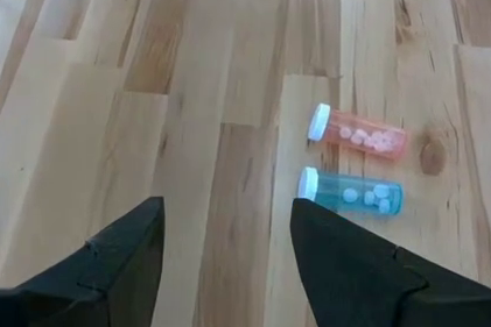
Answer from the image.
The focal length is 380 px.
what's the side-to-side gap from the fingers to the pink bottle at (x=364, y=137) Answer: 10.5 cm to the right
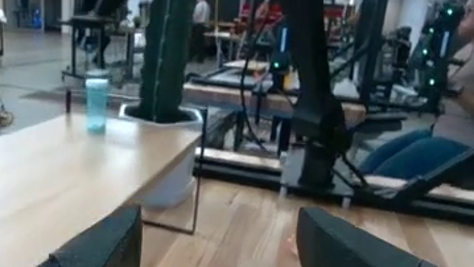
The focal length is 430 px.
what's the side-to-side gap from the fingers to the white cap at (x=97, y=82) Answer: 12.1 cm to the left
